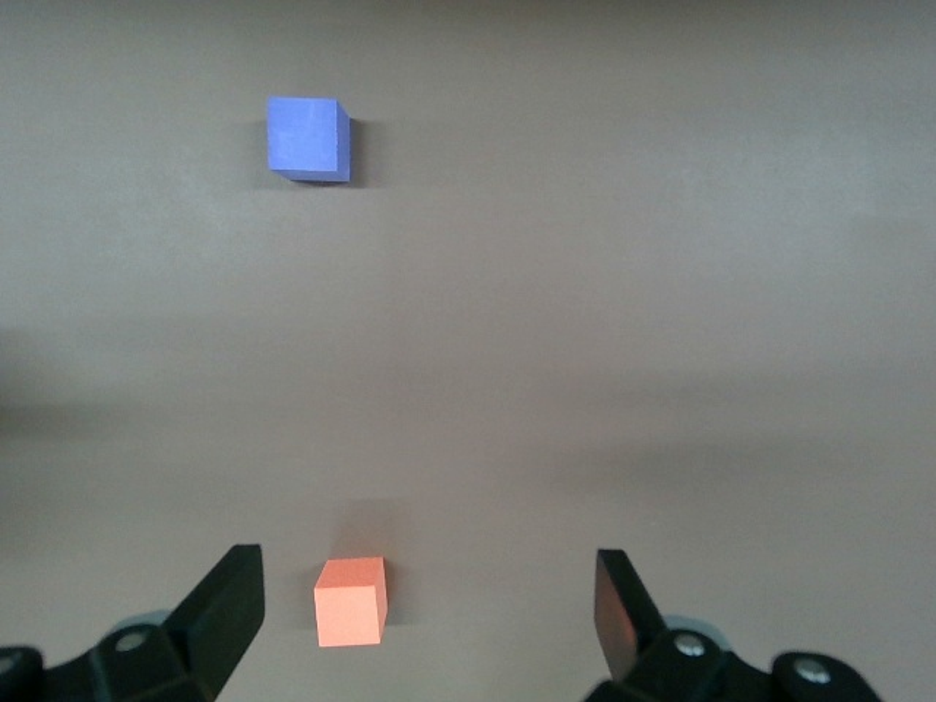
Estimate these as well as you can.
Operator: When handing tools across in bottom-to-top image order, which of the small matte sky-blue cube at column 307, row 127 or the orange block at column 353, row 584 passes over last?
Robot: The small matte sky-blue cube
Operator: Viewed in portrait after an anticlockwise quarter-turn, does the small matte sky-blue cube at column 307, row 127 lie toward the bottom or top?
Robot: Bottom
